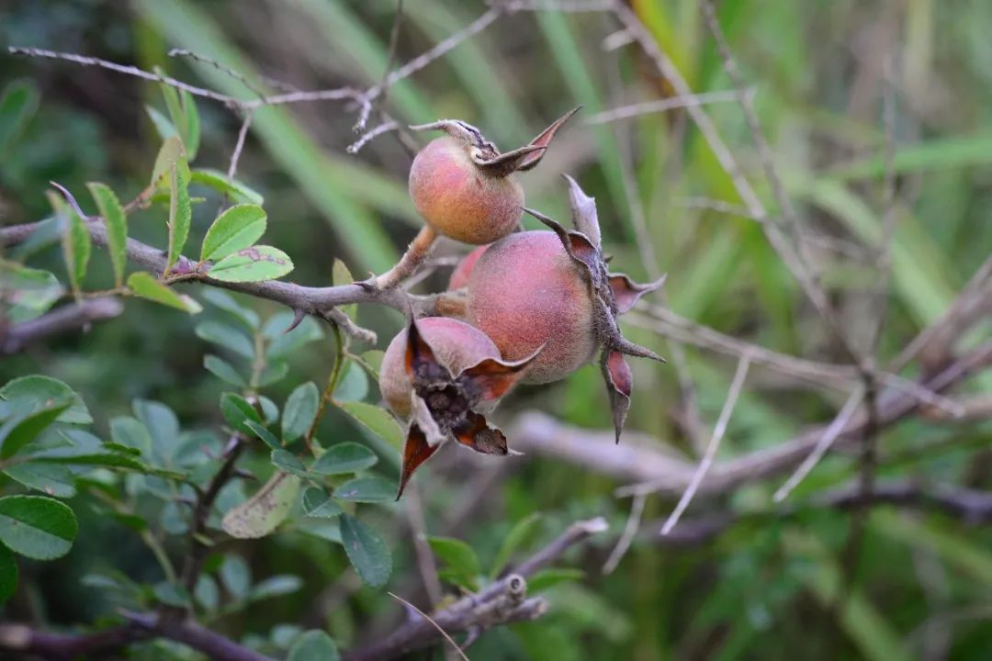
How wide does the open rose hip with seed seen at <446, 386> measure? In centimeters, please. A rough figure will do.

2 cm

The rose hip fruit seen at <558, 301> width? In centimeters, please. A rough figure will do.

3 cm

Say how far the reddish fruit calyx seen at <603, 297> is from the green leaf seen at <178, 211>. In centimeters, please. A rough figure will do.

7 cm

Given the bare branch seen at <710, 447> and the open rose hip with seed seen at <446, 386>, return the one closer to the camera.

the open rose hip with seed

